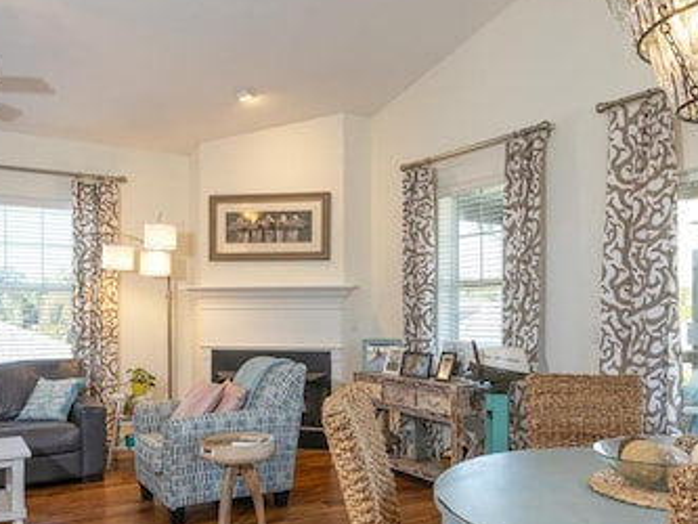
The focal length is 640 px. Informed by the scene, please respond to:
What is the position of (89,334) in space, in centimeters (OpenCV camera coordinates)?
(-227, 65, 565)

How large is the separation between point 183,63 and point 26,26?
3.30 feet

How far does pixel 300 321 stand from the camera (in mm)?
5610

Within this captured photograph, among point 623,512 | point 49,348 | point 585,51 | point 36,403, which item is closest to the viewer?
point 623,512

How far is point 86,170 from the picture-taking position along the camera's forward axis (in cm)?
593

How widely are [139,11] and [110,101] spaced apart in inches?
48.9

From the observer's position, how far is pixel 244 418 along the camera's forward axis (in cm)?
375

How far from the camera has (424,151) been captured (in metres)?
5.18

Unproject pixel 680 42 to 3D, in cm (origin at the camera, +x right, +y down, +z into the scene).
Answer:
(83, -54, 162)

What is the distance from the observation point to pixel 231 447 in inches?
131

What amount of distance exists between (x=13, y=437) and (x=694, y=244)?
430cm

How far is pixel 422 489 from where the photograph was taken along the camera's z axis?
4.32 metres

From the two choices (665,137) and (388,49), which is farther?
(388,49)

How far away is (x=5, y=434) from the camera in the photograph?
4271mm

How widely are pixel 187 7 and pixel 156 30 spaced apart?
0.34 metres

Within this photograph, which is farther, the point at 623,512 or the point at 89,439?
the point at 89,439

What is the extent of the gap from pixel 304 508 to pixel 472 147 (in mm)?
2728

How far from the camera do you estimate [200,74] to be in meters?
4.85

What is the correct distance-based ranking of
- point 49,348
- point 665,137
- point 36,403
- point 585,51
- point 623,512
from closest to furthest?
point 623,512 → point 665,137 → point 585,51 → point 36,403 → point 49,348

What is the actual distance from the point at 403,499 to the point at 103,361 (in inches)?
121

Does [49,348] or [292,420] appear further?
[49,348]

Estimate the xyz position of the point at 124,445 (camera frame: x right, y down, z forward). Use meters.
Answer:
(-1.91, 1.58, 5.41)

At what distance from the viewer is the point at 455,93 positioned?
16.2 ft
